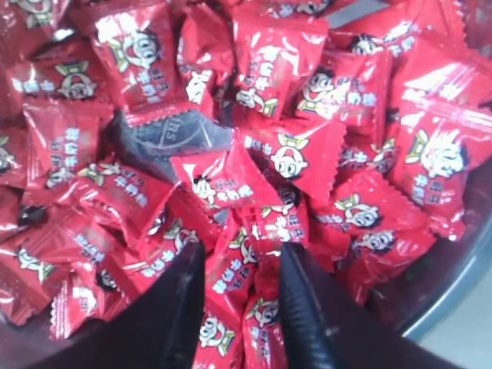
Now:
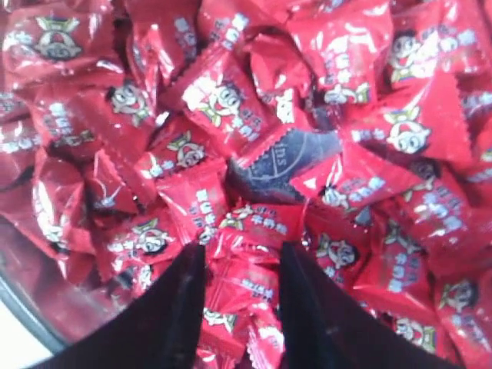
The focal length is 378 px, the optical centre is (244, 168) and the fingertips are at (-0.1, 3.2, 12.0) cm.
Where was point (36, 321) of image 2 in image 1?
out of view
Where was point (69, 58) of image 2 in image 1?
out of view
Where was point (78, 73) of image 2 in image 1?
out of view
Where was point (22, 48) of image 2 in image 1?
out of view
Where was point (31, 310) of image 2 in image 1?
out of view
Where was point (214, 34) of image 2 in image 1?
out of view
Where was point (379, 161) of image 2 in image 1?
[256, 173]
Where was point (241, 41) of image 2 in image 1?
[183, 0]
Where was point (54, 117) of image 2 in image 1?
out of view
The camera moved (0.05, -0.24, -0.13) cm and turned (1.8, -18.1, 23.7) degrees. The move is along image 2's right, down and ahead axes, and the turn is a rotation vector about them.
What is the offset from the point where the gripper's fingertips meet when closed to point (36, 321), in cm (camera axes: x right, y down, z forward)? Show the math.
In image 1: out of view, so can't triangulate
Depth ≈ 15.3 cm
Right of the camera ≈ -8.3 cm
Down from the camera ≈ 6.1 cm
From the fingertips = (right, down, depth) − fingertips = (-8.3, 6.1, 15.3) − (-0.1, 3.2, 12.0) = (-8.2, 2.9, 3.3) cm
If I closed now, would that point be between the fingertips? no
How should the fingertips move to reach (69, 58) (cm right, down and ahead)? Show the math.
In image 1: out of view, so can't triangulate
Depth ≈ 11.6 cm
Right of the camera = (x − centre x) × depth / focal length = (69 − 244) × 11.6 / 378 = -5.4 cm
Down from the camera = (y − centre y) × depth / focal length = (58 − 168) × 11.6 / 378 = -3.4 cm
From the fingertips = (right, down, depth) − fingertips = (-5.4, -3.4, 11.6) − (-0.1, 3.2, 12.0) = (-5.3, -6.6, -0.4) cm
If I closed now, would that point be between the fingertips? no
